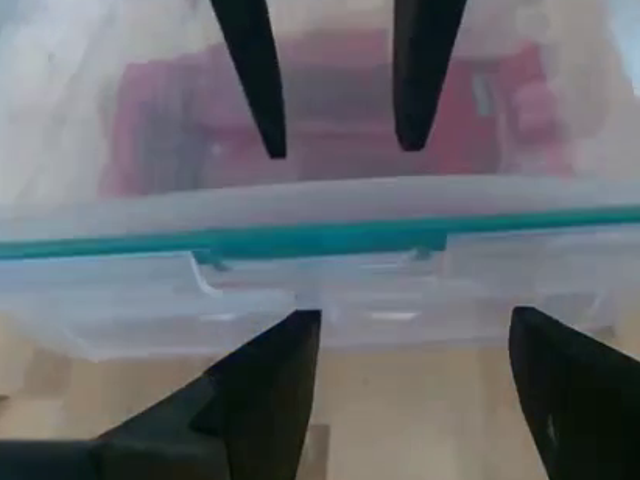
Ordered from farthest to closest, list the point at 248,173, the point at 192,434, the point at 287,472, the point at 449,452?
1. the point at 248,173
2. the point at 449,452
3. the point at 287,472
4. the point at 192,434

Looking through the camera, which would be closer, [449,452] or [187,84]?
[449,452]

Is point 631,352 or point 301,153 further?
point 301,153

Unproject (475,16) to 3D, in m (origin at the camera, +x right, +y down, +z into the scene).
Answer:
(0.075, -0.107, 0.237)

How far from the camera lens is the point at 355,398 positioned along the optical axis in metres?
0.152

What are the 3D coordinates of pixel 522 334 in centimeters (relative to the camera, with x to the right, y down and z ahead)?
(4.0, 1.8, 9.5)

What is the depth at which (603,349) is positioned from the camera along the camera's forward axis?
3.10 inches

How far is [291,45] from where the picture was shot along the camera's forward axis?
242mm

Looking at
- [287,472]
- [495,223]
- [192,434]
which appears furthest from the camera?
[495,223]

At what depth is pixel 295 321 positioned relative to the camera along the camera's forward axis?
9.8 centimetres

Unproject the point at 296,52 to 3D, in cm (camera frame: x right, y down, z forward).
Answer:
(-1.0, -8.8, 24.0)

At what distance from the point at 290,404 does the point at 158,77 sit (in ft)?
0.654

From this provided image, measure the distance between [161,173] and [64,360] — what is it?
7.8cm

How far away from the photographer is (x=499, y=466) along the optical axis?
136mm

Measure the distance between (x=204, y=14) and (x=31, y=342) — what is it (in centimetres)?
17.5

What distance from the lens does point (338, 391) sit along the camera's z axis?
6.04 inches

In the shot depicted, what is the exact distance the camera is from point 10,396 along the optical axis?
16.7 centimetres

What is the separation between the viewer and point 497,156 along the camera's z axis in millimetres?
191

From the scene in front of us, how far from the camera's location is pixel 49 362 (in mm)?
171

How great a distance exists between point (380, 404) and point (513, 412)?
39 millimetres

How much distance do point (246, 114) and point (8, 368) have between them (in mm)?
127

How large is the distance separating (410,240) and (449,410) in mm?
67
